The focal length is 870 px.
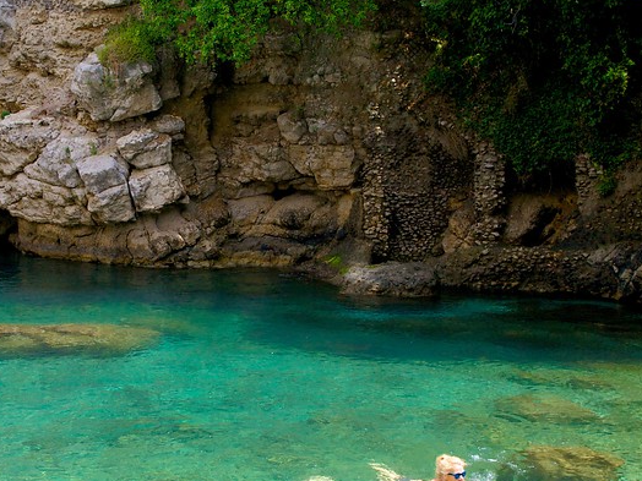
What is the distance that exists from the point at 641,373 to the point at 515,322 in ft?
12.4

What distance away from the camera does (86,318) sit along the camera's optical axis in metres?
17.2

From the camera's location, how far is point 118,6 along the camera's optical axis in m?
23.9

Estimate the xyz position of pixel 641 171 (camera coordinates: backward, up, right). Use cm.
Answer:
(-2004, 151, 697)

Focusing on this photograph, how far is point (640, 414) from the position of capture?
12.2m

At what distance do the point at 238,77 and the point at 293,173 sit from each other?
3.04 m

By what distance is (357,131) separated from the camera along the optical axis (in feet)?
75.0

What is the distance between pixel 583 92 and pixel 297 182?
7905 mm

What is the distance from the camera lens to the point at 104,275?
2228 centimetres

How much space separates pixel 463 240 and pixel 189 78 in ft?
27.9

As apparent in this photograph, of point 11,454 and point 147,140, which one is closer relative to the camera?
point 11,454

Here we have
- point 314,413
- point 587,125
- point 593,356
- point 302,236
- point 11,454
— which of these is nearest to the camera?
point 11,454

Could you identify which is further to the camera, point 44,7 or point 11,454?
point 44,7

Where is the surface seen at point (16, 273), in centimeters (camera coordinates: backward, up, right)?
(-2242, -88, -805)

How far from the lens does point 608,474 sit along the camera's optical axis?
32.7ft

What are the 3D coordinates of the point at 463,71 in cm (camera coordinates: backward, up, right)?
(-2174, 412, 344)

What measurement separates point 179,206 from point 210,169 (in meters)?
1.39

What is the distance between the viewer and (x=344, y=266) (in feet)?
74.0

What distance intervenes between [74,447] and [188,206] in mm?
14495

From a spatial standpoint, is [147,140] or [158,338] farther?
[147,140]

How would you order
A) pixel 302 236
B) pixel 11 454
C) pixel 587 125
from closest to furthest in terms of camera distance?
pixel 11 454, pixel 587 125, pixel 302 236

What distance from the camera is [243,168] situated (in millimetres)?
24625

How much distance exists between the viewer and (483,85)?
21618 millimetres
